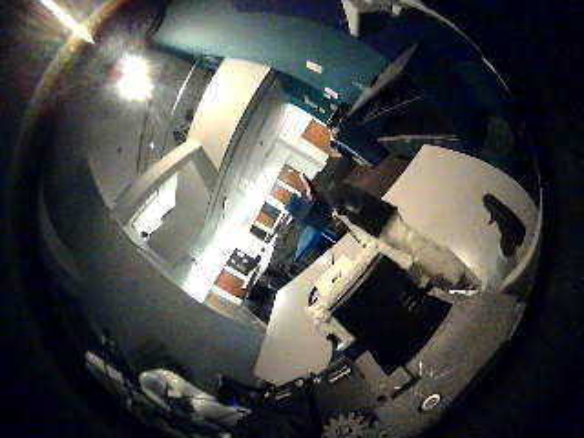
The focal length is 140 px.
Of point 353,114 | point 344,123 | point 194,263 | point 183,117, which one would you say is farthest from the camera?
point 194,263

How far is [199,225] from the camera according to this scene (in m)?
3.729

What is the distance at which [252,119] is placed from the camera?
3.131 m

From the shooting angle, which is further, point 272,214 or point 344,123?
point 272,214

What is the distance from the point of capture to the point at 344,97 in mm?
2014

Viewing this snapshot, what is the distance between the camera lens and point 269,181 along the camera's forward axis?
6.268 metres

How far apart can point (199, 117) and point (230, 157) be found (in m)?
1.493

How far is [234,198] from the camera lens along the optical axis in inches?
191.99

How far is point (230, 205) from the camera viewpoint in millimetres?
4878

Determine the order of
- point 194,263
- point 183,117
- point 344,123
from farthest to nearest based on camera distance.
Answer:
point 194,263 → point 183,117 → point 344,123

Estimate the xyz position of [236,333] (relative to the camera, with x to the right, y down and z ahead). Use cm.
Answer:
(-78.7, 172.0, 155.5)

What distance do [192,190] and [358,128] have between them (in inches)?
170.18

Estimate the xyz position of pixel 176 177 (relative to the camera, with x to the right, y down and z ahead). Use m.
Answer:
(-3.547, -1.186, 3.454)

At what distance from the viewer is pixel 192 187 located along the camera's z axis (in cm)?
339.7

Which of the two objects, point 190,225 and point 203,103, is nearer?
point 203,103

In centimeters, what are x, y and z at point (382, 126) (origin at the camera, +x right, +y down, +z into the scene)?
(146.0, -141.3, 168.5)

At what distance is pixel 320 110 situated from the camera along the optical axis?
362.5 centimetres

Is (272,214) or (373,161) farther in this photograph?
(272,214)

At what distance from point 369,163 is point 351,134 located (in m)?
0.664

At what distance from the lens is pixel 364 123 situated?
1584 millimetres

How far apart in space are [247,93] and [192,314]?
14.206 ft

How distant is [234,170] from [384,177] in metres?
3.824

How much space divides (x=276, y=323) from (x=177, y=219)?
4.516 meters
